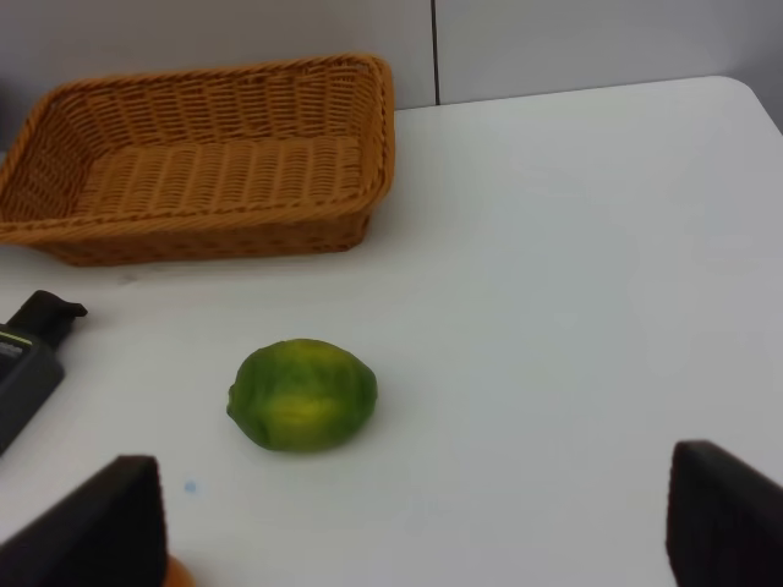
What is the separation between the fingertips and the green lime-like fruit (mm)?
Answer: Around 282 millimetres.
What distance is the dark bottle from the robot's fingertips (mm)?
Answer: Around 407 millimetres.
